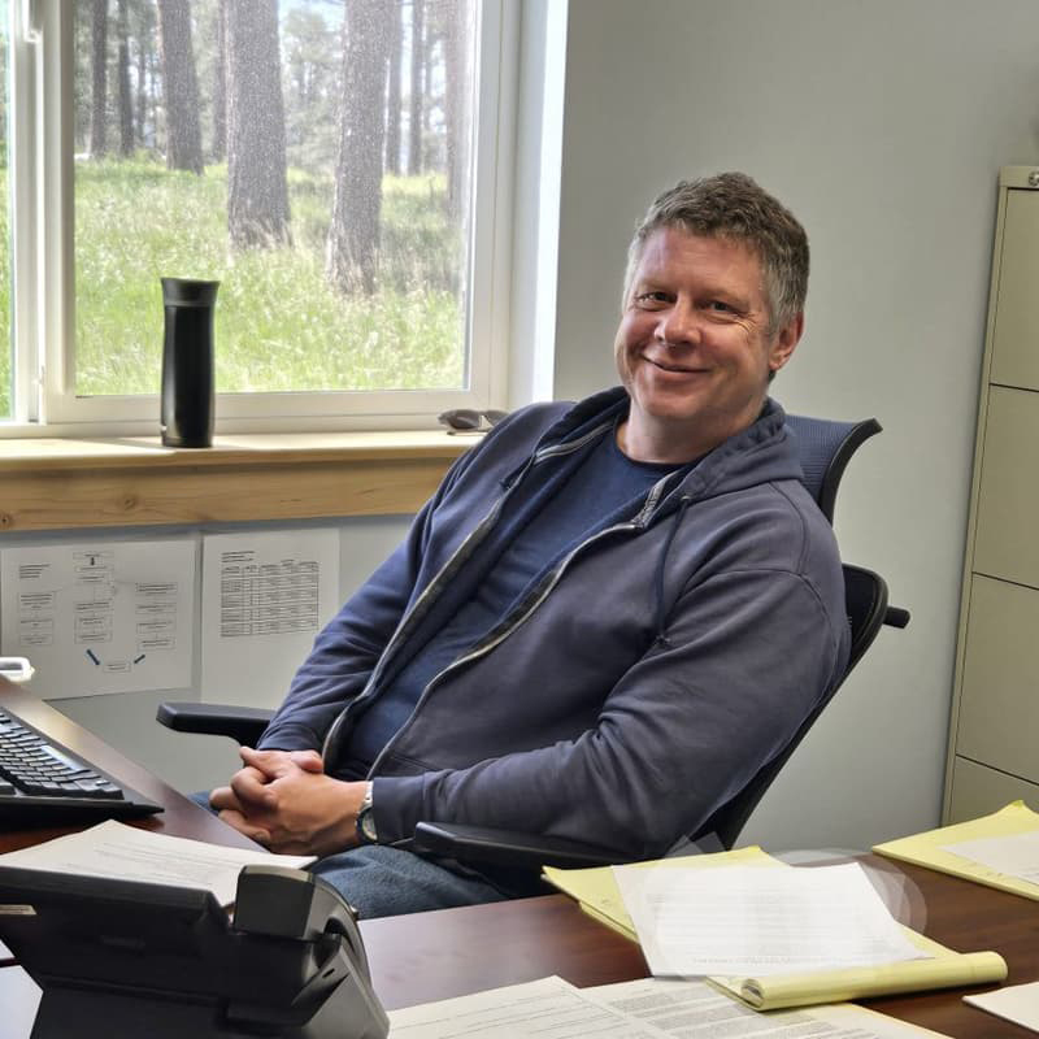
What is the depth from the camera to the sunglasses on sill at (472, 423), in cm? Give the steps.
Edge pixels: (438, 418), (507, 416)
Actual size across the view: about 12.8 cm
Size in the image = sqrt((507 - 438)^2 + (418 - 416)^2) = 69 px
Focal length: about 1560 px
Depth = focal length * actual size / size in the image = 1560 * 12.8 / 69 = 289.4 cm
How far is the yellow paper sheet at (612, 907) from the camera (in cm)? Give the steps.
Edge pixels: (553, 887), (782, 862)
Actual size across the view: about 19.5 cm
Size in the image = sqrt((782 - 553)^2 + (887 - 862)^2) = 230 px
Depth = focal length * actual size / size in the image = 1560 * 19.5 / 230 = 132.3 cm
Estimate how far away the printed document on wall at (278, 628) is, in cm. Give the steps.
Edge pixels: (269, 531), (269, 708)
Actual size across the view: about 30.7 cm
Size in the image = 708 - 531 = 177 px
Depth = focal length * actual size / size in the image = 1560 * 30.7 / 177 = 270.6 cm
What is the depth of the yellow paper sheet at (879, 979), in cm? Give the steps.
Edge pixels: (717, 987), (993, 951)
Actual size across the view: about 20.2 cm
Size in the image = sqrt((993 - 717)^2 + (987 - 951)^2) = 278 px
Depth = focal length * actual size / size in the image = 1560 * 20.2 / 278 = 113.4 cm
